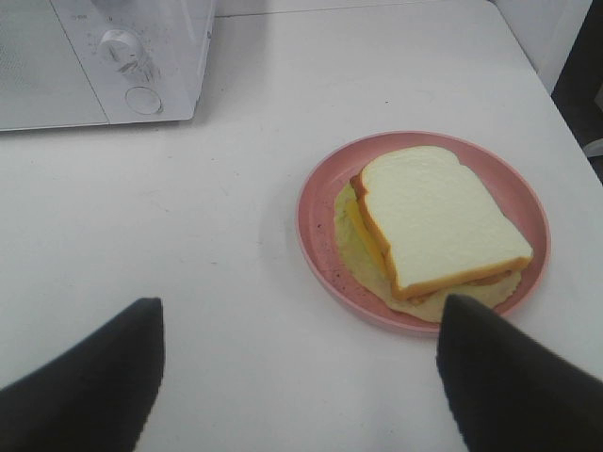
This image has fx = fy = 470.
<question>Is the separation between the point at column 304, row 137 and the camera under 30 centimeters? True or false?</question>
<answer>False.</answer>
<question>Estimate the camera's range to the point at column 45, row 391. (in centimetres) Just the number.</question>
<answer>7.5</answer>
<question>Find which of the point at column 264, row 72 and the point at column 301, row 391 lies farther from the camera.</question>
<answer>point at column 264, row 72</answer>
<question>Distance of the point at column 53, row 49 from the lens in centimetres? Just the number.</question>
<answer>45.3</answer>
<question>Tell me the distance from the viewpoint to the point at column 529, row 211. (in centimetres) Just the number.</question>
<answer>40.8</answer>
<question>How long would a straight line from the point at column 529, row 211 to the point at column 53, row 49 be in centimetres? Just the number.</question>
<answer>46.2</answer>
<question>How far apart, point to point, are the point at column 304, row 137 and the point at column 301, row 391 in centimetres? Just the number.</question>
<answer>27.4</answer>
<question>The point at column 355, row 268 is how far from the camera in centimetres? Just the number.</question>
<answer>38.5</answer>
